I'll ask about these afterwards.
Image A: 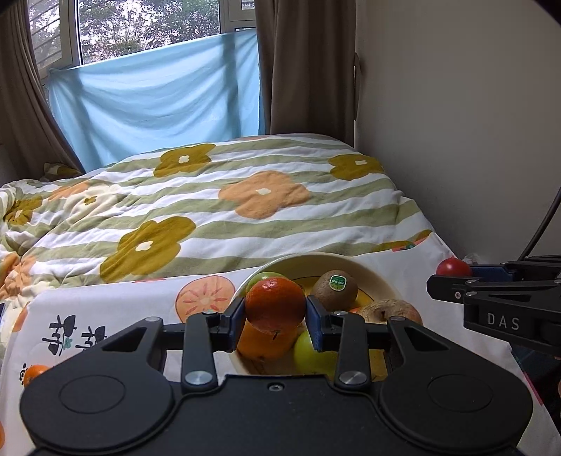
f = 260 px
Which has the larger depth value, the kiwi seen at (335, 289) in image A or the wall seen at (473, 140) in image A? wall
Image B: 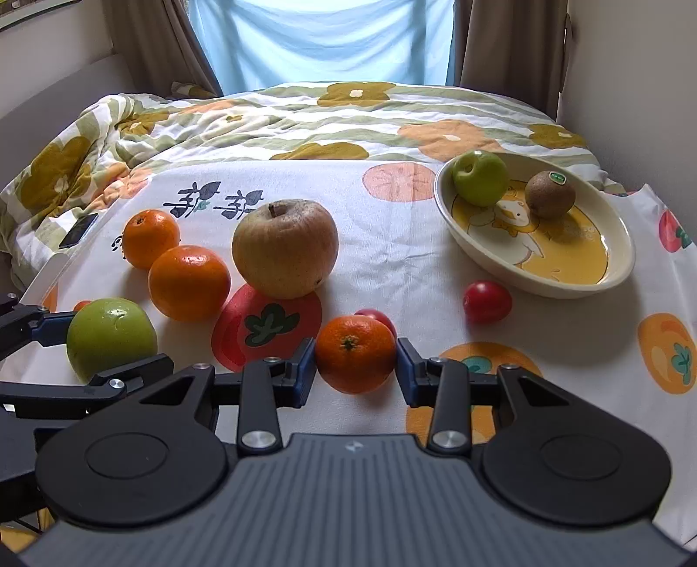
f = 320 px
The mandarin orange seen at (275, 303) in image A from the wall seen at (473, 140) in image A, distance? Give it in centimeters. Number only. 86.1
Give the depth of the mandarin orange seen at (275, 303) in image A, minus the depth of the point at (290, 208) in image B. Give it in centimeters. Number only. -8.0
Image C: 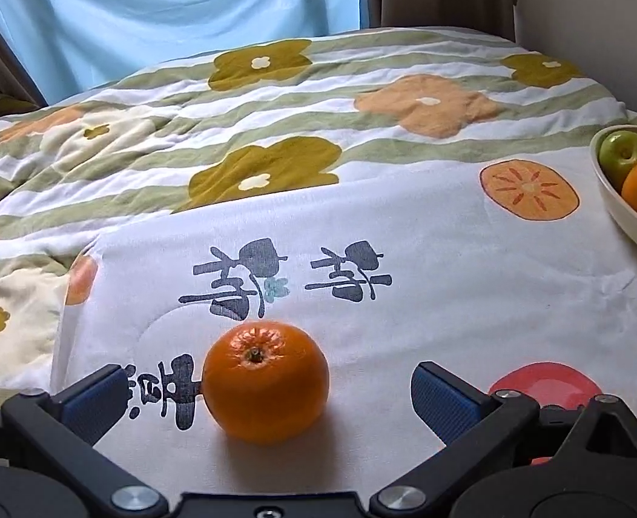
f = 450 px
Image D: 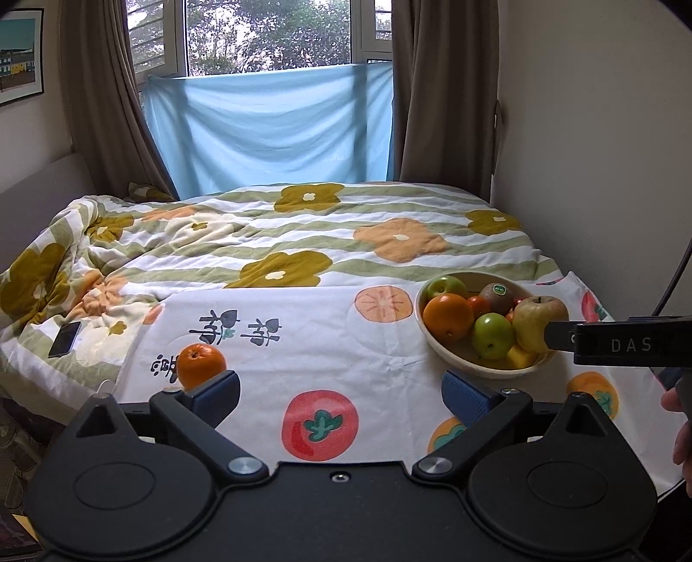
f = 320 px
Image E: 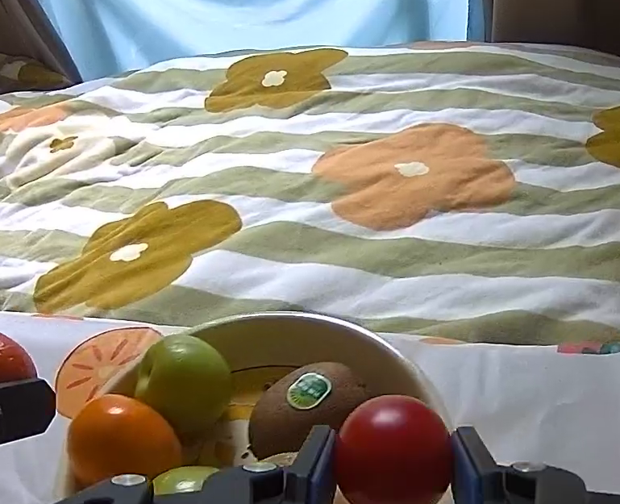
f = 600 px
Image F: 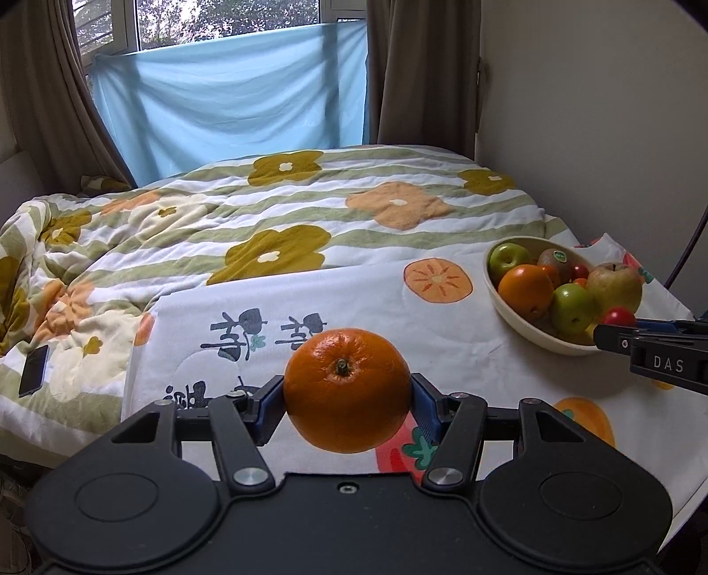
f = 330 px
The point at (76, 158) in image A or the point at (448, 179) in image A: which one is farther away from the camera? point at (76, 158) in image A
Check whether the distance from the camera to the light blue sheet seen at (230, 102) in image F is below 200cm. yes
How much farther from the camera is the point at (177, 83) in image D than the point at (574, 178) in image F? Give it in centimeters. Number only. 33.8
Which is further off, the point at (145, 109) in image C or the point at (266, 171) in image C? point at (145, 109) in image C
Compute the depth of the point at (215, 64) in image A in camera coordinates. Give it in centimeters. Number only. 116.4
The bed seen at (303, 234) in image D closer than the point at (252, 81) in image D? yes
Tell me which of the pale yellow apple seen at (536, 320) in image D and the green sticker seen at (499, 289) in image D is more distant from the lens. green sticker
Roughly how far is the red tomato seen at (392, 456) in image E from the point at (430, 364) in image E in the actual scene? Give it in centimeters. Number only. 22.3
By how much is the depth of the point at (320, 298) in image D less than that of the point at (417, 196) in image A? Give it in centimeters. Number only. 50.4
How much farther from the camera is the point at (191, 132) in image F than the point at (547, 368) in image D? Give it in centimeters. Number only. 91.5
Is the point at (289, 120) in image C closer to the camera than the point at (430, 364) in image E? no
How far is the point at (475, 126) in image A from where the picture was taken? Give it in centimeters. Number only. 57.7
